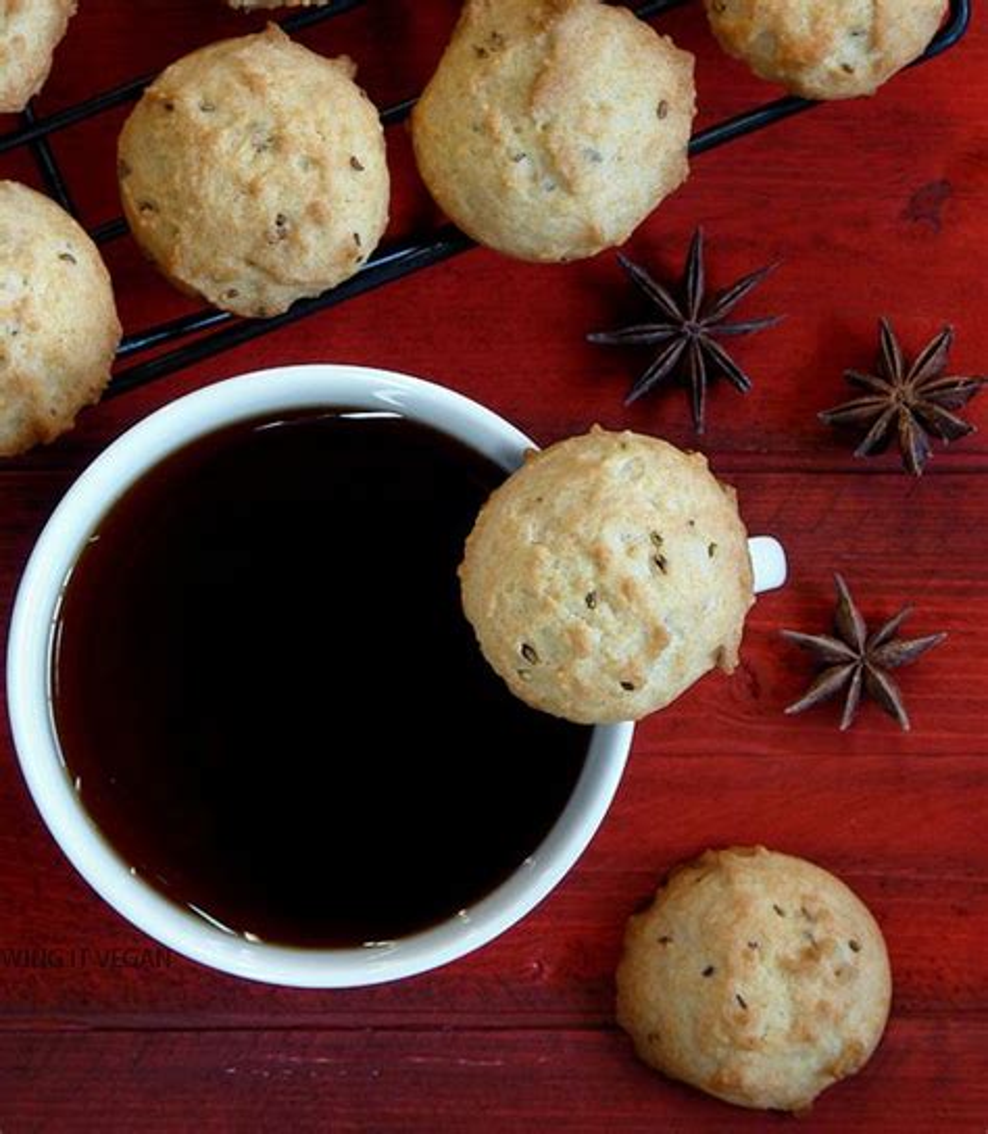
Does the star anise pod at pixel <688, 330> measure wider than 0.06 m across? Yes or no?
No.

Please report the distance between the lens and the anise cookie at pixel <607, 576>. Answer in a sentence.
That's 0.371 m.

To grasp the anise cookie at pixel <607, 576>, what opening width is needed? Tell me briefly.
Probably around 0.041 m.

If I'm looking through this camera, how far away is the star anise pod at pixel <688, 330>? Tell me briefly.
Roughly 0.413 m from the viewpoint.

